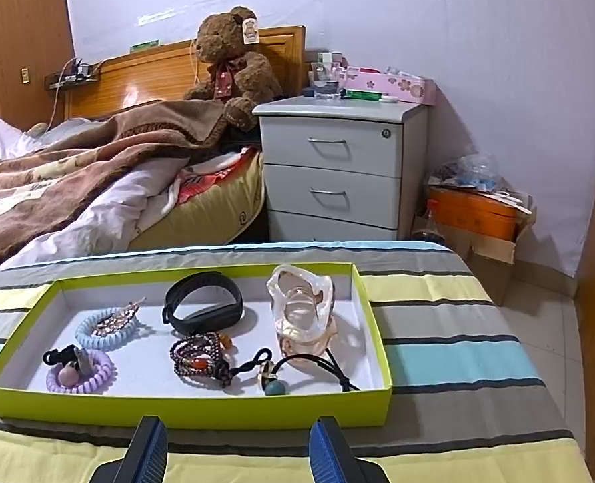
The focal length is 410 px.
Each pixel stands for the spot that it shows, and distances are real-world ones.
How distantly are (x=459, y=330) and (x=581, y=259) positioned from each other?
1251mm

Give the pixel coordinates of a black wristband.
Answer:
[201,304]

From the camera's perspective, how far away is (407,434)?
0.225 m

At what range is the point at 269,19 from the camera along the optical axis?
57.54 inches

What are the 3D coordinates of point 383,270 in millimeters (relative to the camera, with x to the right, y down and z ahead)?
(86, 27, 407)

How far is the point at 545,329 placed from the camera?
3.652 feet

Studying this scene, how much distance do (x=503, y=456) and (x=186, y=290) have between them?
269 millimetres

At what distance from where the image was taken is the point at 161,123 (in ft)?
3.772

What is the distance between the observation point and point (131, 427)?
22.5 cm

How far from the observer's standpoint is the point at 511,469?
194 mm

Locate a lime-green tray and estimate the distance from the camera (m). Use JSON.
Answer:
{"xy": [185, 411], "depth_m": 0.214}

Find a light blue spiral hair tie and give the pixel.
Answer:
[108, 332]

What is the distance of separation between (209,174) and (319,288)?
848 millimetres

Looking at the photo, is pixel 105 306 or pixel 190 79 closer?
pixel 105 306

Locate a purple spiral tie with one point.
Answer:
[81,378]

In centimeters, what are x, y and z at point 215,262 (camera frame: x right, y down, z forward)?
(-8.5, 2.2, 42.3)

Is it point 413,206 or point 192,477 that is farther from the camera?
point 413,206

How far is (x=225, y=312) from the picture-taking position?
309 millimetres

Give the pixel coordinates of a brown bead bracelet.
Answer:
(201,355)

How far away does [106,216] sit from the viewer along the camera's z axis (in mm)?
735

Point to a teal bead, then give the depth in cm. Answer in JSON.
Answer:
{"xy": [277, 384], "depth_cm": 24.7}

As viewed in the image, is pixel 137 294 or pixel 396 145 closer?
pixel 137 294

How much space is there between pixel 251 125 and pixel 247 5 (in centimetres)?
70.6
